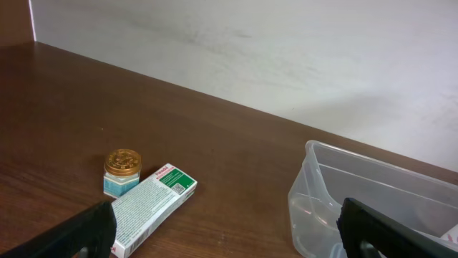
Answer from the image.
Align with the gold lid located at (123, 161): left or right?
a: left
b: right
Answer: a
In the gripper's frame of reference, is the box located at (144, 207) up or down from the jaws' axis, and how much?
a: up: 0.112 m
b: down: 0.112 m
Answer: b
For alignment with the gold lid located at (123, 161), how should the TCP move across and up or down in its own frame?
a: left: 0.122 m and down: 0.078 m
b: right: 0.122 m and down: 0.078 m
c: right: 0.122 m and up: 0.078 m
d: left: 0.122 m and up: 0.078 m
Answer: a
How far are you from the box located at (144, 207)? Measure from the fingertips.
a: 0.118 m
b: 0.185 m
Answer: b
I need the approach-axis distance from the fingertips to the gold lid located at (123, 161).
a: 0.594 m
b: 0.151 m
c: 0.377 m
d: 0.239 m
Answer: b
